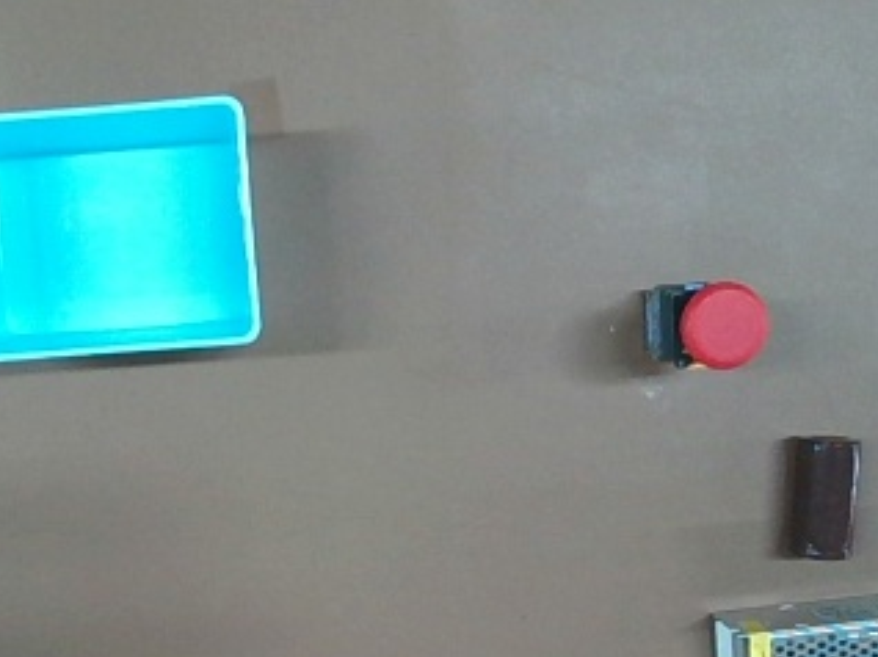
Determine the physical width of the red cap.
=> Approximately 4.0 centimeters.
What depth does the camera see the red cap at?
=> The camera is 47.5 centimeters from the red cap.
